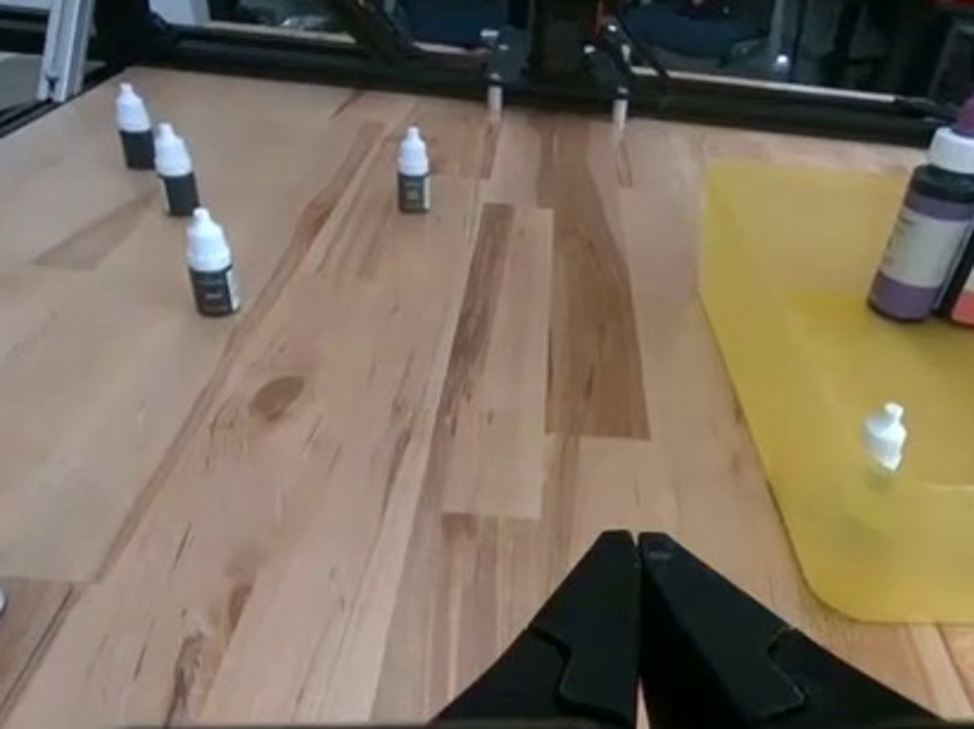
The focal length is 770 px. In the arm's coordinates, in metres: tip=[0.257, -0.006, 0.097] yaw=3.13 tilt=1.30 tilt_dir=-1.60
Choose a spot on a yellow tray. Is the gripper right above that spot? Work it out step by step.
Yellow tray: at (927, 547)
Going straight down, the gripper lands: below the image
Offset right in the image ≈ 0.108 m
Offset up in the image ≈ 0.087 m
Image right, in the arm's axes = (cos(yaw), sin(yaw)) = (cos(3.13), sin(3.13)) = (-1.000, 0.012)
Image up, in the arm's axes = (-sin(yaw), cos(yaw)) = (-0.012, -1.000)
Move = offset right × image right + offset up × image up = 0.108 × (-1.000, 0.012) + 0.087 × (-0.012, -1.000) = (-0.109, -0.086) m
New position = tip + move = (0.257, -0.006) + (-0.109, -0.086) = (0.148, -0.092) m
Length of the move = √((-0.109)² + (-0.086)²) = 0.139 m
Lined up (within 0.02 m)? 0.139 ≥ 0.02, so no
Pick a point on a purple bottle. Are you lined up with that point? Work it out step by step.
Purple bottle: at (944, 198)
Going straight down, the gripper lands: below the image
Offset right in the image ≈ 0.189 m
Offset up in the image ≈ 0.302 m
Image right, in the arm's axes = (cos(yaw), sin(yaw)) = (cos(3.13), sin(3.13)) = (-1.000, 0.012)
Image up, in the arm's axes = (-sin(yaw), cos(yaw)) = (-0.012, -1.000)
Move = offset right × image right + offset up × image up = 0.189 × (-1.000, 0.012) + 0.302 × (-0.012, -1.000) = (-0.193, -0.300) m
New position = tip + move = (0.257, -0.006) + (-0.193, -0.300) = (0.064, -0.306) m
Length of the move = √((-0.193)² + (-0.300)²) = 0.357 m
Lined up (within 0.02 m)? 0.357 ≥ 0.02, so no
